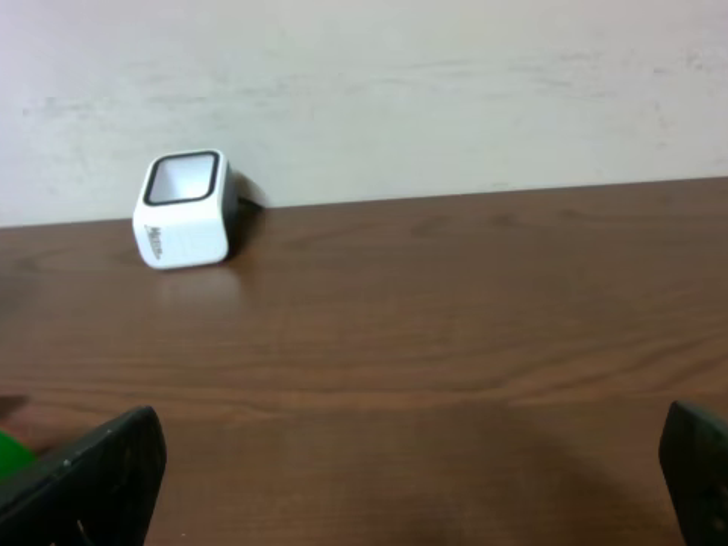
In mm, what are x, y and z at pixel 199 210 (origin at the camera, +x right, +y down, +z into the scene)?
(-157, -60, 487)

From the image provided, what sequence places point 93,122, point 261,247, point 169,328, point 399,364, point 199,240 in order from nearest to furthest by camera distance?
point 399,364 < point 169,328 < point 199,240 < point 261,247 < point 93,122

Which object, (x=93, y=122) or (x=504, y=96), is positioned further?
(x=93, y=122)

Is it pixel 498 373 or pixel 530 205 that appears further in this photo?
pixel 530 205

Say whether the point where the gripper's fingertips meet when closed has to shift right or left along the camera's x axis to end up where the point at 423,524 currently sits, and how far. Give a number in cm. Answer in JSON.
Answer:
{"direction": "right", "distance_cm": 2.3}

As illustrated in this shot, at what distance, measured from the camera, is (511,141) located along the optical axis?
0.551 meters

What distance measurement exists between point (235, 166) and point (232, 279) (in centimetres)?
17.9

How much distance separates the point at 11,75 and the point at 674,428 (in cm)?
70.2

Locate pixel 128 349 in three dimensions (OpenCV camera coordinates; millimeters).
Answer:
(-189, 62, 414)

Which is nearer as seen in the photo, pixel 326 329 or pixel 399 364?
pixel 399 364

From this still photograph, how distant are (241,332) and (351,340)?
9.3cm

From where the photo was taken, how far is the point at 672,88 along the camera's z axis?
1.649 ft

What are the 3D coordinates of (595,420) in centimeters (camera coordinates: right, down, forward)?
(13.9, 8.9, 28.5)

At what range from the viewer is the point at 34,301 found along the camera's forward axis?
502 millimetres

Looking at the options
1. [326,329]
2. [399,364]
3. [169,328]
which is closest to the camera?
[399,364]

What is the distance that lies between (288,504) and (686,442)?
23.2 centimetres

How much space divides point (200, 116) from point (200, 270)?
0.187 metres

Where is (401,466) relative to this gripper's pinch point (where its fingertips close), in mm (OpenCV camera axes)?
(13, 76, 185)

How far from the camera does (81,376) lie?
391mm

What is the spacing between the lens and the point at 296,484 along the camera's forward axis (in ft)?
0.921

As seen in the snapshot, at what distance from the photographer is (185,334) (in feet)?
1.377

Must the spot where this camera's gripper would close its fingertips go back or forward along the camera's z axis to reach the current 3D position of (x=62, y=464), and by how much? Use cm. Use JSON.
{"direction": "back", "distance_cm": 2.2}

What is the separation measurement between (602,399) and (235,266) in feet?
1.185

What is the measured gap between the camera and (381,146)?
0.570 m

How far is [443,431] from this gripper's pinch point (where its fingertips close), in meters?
0.214

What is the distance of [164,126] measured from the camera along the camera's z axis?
1.917ft

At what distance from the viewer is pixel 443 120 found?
1.793 feet
